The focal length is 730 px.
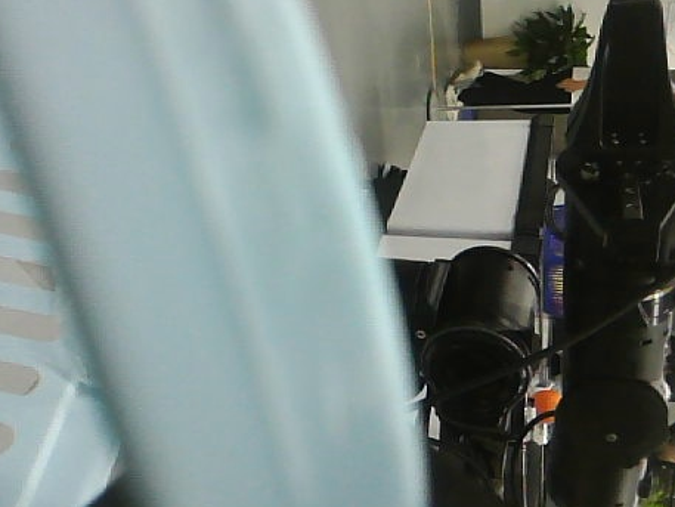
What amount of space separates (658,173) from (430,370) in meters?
0.158

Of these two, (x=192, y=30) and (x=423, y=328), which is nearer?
(x=192, y=30)

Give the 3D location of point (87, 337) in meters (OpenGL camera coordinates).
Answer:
(-0.022, -0.007, -0.063)

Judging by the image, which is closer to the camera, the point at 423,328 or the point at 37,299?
the point at 37,299

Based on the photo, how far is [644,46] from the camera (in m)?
0.305

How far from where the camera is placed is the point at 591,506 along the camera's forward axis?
377 millimetres

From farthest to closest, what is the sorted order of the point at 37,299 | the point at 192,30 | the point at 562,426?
the point at 562,426 > the point at 37,299 > the point at 192,30

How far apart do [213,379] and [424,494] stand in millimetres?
28

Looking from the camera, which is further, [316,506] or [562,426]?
[562,426]

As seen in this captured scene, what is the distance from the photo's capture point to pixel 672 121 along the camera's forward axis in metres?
0.313

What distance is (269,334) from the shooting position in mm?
65

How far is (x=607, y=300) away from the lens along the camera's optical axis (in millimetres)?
343

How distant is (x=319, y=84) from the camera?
72 millimetres

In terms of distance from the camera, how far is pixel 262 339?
2.52 inches

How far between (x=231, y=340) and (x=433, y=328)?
13.92 inches

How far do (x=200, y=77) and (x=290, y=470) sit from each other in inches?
1.55

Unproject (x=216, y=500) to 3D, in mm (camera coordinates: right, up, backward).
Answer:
(-12, -24, -73)

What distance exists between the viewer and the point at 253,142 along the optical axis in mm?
61

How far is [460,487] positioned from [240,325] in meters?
0.033

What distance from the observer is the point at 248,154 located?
2.40 inches

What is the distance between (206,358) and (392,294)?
34.6cm

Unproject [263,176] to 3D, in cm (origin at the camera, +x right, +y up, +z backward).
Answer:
(-0.6, 0.6, -6.0)

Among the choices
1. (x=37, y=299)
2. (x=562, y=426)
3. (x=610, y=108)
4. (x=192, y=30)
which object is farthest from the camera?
(x=562, y=426)
